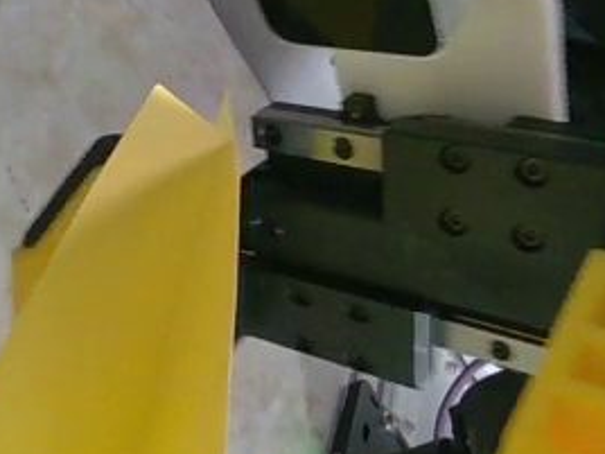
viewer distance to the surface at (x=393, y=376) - 22 cm
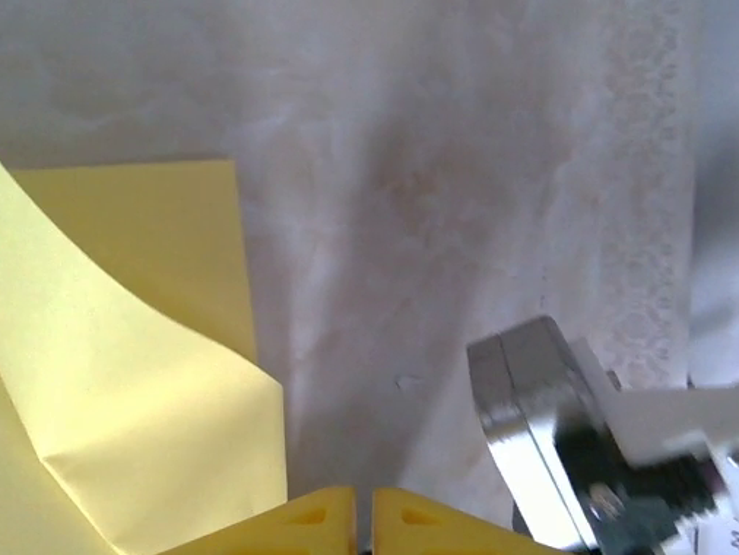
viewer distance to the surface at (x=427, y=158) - 21 cm
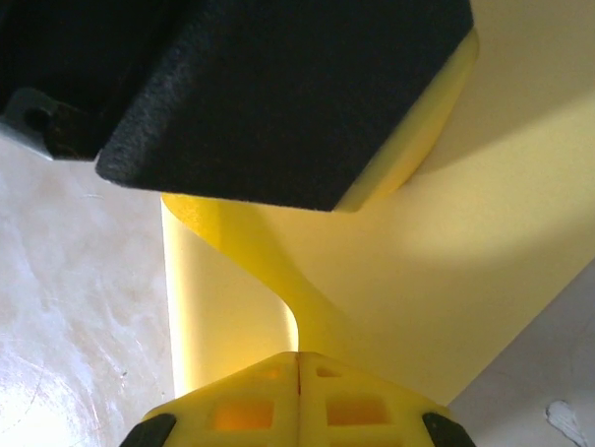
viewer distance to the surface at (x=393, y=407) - 7 cm
